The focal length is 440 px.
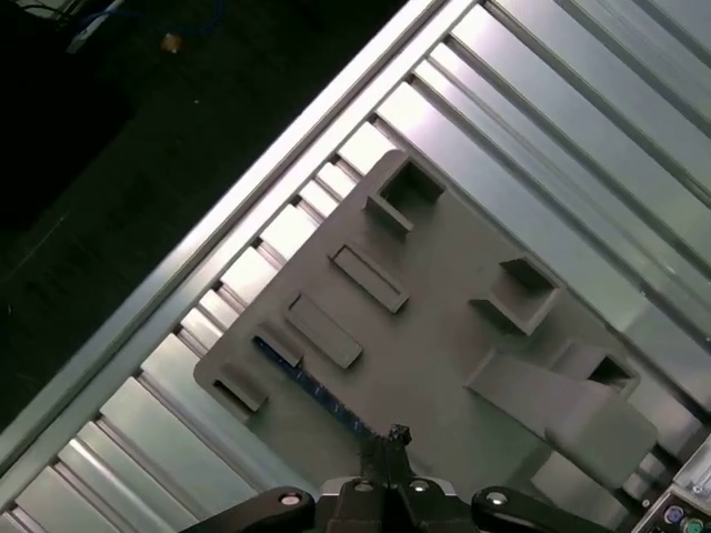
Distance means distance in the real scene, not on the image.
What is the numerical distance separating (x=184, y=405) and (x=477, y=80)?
0.304 meters

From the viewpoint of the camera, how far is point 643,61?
0.315m

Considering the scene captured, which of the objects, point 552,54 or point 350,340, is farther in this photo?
point 552,54

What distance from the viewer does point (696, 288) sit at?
0.307m

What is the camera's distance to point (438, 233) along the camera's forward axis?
29.8cm

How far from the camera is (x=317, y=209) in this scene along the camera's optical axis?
0.997ft

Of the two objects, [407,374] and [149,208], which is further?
[149,208]

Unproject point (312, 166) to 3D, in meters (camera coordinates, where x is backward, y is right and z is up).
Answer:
(-0.305, -0.028, 0.074)

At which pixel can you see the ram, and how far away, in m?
(309, 386), 0.271 m

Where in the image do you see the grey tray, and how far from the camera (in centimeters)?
[444, 333], 29.4 centimeters

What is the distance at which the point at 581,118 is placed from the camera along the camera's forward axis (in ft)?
1.021

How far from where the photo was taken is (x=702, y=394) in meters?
0.303

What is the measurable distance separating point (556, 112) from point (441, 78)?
8.5cm

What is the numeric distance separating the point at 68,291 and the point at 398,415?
1101 mm

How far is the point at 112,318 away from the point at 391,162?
0.217 metres

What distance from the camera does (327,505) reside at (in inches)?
4.52

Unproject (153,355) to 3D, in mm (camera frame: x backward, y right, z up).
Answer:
(-296, -135, -56)

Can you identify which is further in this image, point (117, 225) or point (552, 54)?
point (117, 225)

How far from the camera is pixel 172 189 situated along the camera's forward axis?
1114 mm
